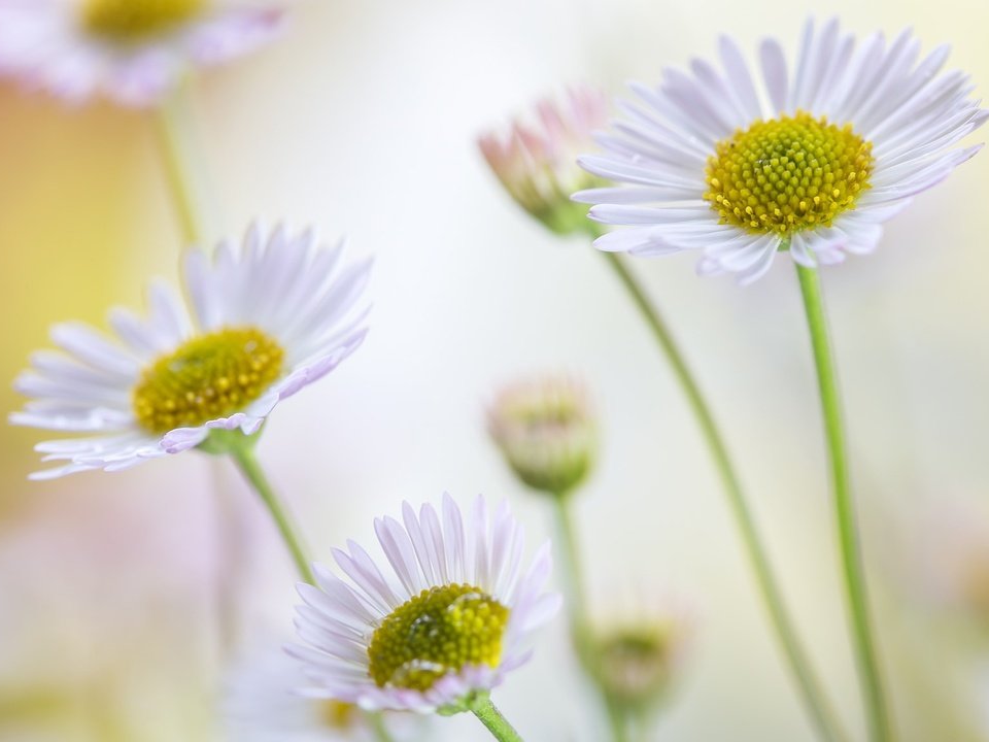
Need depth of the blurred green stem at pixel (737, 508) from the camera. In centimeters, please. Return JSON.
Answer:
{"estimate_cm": 10}
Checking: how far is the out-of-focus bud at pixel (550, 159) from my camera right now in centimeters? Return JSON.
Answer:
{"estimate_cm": 11}
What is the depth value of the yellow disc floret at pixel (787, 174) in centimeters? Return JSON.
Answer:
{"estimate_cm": 10}
